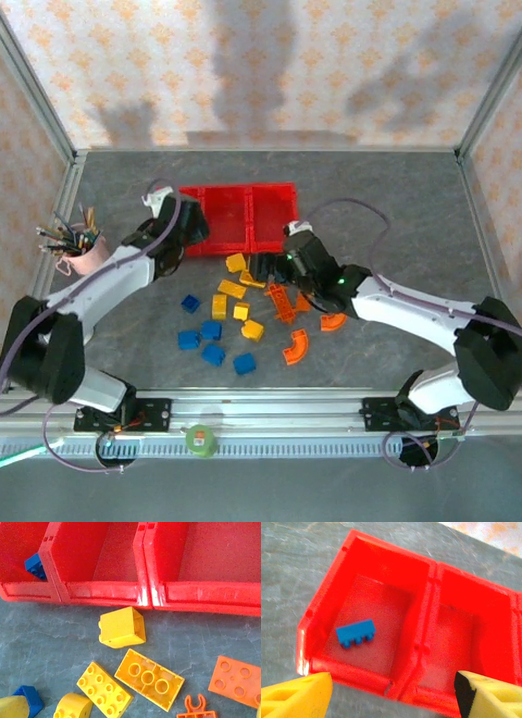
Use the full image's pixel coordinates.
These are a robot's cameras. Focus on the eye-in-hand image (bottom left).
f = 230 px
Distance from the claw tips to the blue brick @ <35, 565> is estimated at 30.2 centimetres.
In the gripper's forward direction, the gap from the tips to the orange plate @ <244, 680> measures 7.5 centimetres.
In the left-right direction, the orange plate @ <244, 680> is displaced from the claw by 8.2 centimetres right.
